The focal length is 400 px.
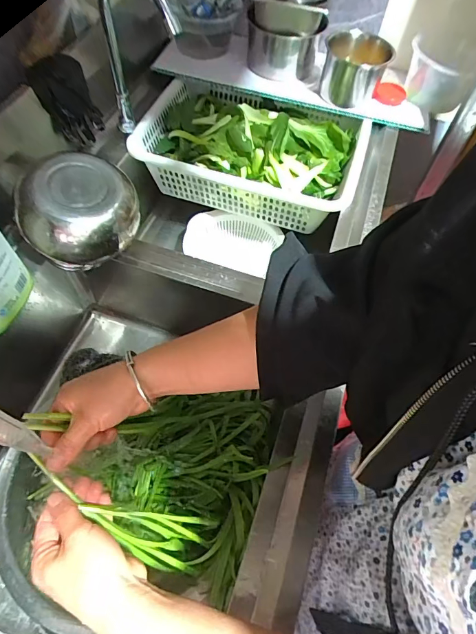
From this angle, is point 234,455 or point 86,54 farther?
point 86,54

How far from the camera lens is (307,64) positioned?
2.997 feet

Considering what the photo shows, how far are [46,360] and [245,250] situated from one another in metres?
0.48

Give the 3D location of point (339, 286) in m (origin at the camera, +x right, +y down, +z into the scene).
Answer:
(0.086, -0.026, 0.338)

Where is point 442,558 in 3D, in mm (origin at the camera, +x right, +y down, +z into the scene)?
(89, 105, 175)

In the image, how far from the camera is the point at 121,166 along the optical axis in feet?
2.69

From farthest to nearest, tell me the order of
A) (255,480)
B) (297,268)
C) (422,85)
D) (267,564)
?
(422,85)
(255,480)
(267,564)
(297,268)

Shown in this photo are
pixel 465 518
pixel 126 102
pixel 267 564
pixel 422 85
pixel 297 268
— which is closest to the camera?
pixel 465 518

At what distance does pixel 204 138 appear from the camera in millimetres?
807

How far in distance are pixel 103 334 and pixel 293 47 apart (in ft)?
2.40

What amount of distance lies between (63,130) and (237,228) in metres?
0.40

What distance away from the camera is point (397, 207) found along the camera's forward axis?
110.2cm

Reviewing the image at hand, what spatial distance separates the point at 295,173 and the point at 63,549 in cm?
71.7

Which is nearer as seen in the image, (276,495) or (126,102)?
(276,495)

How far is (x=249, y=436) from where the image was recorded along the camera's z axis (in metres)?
0.57

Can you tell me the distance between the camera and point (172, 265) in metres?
0.61

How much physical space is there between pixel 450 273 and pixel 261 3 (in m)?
0.85

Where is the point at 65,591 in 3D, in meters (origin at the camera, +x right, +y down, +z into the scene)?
(-0.134, 0.212, 0.312)

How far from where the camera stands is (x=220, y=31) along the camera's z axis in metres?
0.94

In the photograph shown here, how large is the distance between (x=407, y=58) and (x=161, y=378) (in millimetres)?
928

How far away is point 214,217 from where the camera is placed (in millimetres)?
886

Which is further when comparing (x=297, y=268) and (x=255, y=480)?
(x=255, y=480)

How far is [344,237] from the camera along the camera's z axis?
0.68m
